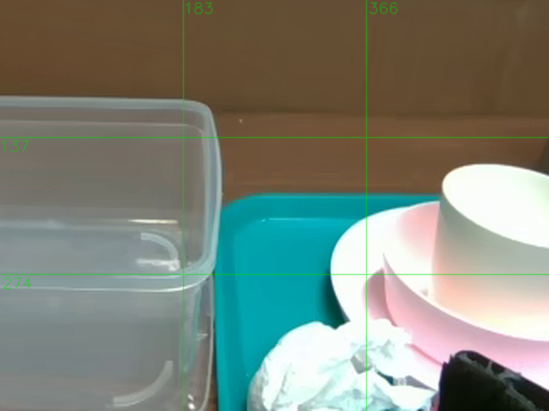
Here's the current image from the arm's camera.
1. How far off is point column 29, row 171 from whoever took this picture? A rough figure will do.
In this image, the depth of point column 29, row 171 is roughly 37 cm.
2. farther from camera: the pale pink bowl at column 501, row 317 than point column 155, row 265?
No.
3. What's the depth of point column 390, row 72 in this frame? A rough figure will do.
Judging by eye, point column 390, row 72 is 61 cm from the camera.
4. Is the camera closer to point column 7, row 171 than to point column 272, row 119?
Yes.
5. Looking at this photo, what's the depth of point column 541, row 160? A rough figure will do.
Measured from the camera, point column 541, row 160 is 53 cm away.
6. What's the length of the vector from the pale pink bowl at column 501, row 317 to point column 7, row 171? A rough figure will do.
The distance from the pale pink bowl at column 501, row 317 to point column 7, row 171 is 32 cm.
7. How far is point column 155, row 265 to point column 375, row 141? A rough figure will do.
The straight-line distance between point column 155, row 265 and point column 375, row 141 is 29 cm.
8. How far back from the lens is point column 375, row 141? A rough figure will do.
In this image, the depth of point column 375, row 141 is roughly 57 cm.
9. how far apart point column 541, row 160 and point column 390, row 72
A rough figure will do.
The 3D distance between point column 541, row 160 and point column 390, row 72 comes to 17 cm.
